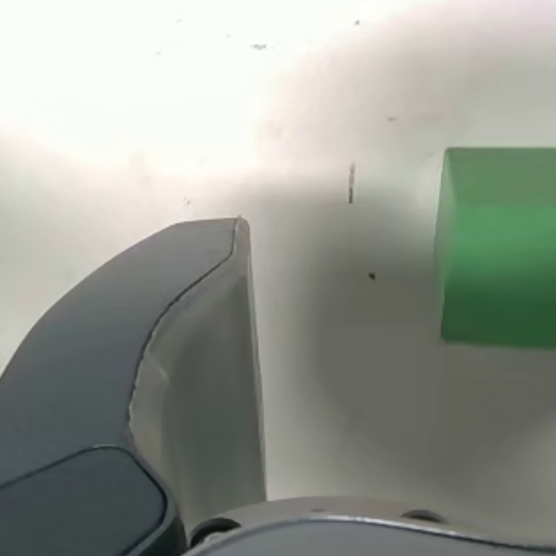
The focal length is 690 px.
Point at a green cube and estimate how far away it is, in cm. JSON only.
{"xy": [528, 245], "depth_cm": 16.1}
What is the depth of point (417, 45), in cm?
18.3
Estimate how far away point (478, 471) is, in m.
0.257
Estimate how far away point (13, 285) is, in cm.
25.0
